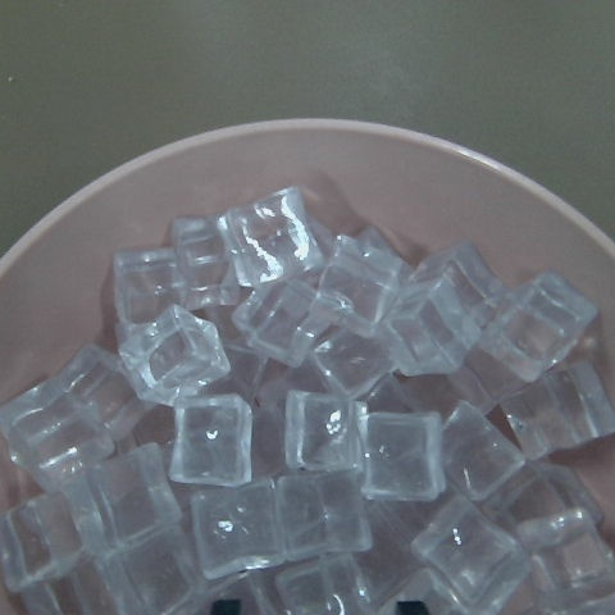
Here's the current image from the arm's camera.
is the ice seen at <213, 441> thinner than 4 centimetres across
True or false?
true
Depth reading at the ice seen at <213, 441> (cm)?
17.4
